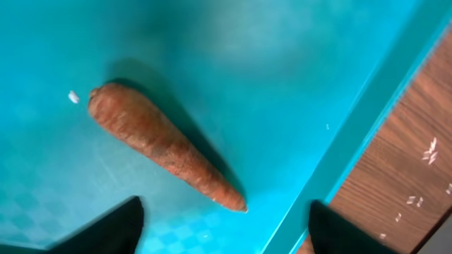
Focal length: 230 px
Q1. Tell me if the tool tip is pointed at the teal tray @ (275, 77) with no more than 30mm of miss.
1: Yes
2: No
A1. 2

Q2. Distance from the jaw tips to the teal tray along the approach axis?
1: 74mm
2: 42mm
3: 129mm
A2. 1

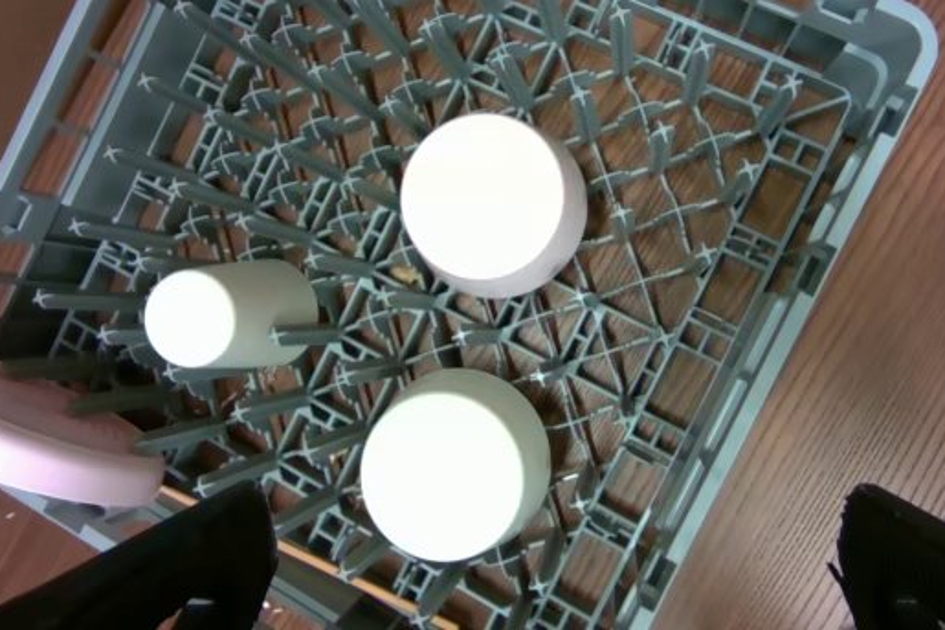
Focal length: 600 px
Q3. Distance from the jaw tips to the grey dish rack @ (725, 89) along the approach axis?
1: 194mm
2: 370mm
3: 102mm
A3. 2

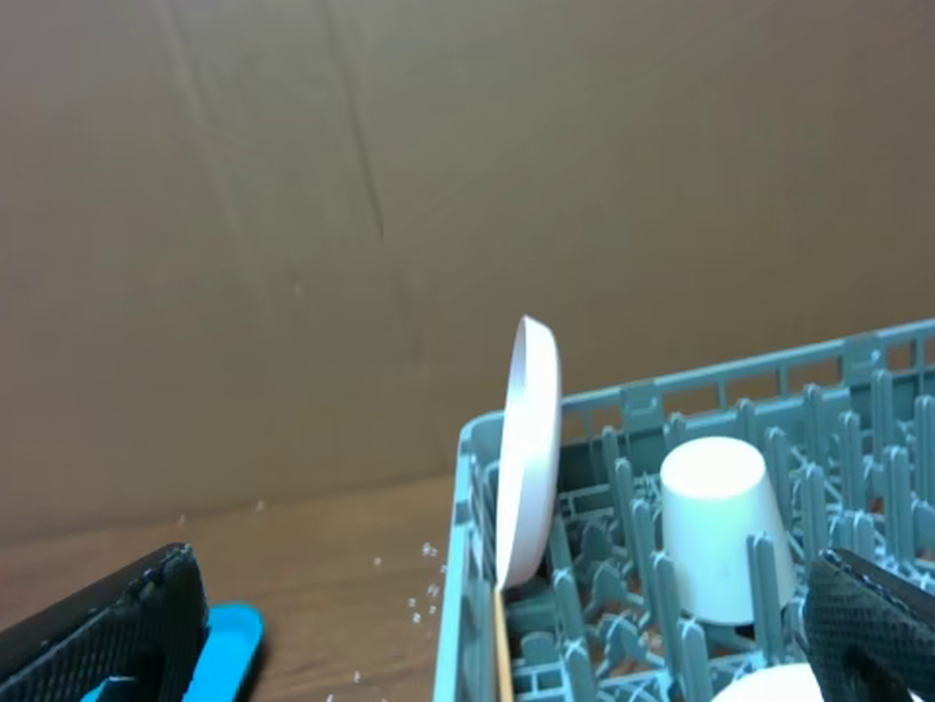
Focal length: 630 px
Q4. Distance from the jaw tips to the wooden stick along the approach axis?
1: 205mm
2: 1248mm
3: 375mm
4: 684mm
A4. 1

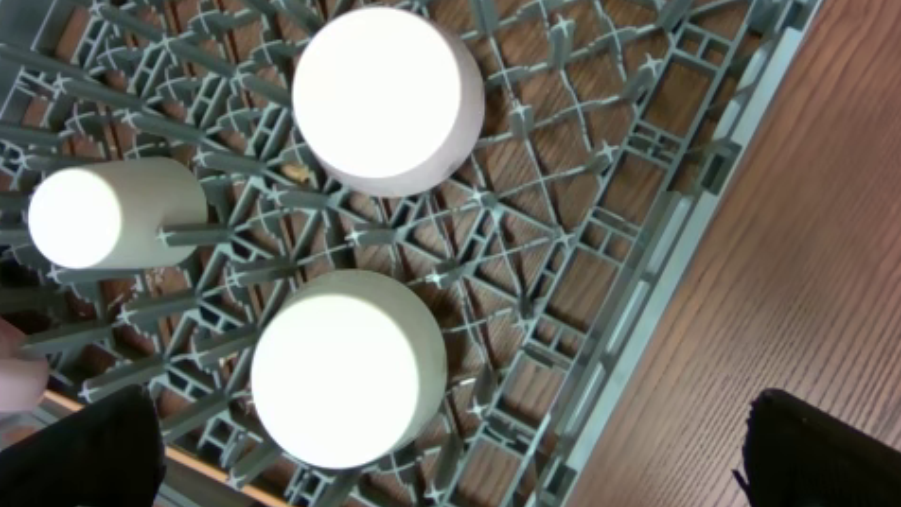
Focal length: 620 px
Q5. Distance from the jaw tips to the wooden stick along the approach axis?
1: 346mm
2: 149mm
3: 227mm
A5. 3

